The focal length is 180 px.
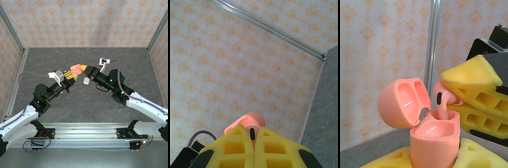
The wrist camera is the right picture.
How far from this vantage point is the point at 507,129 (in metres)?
0.130

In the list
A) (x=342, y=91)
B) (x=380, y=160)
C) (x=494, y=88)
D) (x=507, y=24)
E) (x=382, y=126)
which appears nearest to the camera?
(x=380, y=160)

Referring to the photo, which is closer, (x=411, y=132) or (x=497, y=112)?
(x=411, y=132)

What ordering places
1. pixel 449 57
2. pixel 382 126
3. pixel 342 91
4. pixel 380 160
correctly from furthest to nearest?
pixel 449 57 > pixel 382 126 > pixel 342 91 > pixel 380 160

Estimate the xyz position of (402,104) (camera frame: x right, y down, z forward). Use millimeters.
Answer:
(-8, 8, 72)

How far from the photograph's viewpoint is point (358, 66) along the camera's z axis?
2.147 feet

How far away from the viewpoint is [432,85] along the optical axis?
938 mm

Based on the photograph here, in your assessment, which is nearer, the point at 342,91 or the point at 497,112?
the point at 497,112

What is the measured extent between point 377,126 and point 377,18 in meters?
0.429

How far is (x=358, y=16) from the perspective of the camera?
24.22 inches

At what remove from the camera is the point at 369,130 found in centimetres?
74.2

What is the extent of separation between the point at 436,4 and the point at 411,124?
87.4 centimetres

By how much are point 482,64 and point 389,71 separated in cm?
66.6

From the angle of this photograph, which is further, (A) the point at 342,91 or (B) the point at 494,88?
(A) the point at 342,91

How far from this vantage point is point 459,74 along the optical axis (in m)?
0.121

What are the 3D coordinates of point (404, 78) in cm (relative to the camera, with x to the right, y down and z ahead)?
(-8.5, -2.4, 83.8)

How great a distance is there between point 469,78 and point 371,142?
2.248 ft

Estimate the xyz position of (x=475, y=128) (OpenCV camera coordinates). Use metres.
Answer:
(0.037, 0.032, 0.132)

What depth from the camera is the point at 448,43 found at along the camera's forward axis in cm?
86.4

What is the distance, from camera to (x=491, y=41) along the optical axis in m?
0.202

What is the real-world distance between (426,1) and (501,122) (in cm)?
81.4

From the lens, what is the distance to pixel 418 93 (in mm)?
108

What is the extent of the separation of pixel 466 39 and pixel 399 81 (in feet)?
2.538
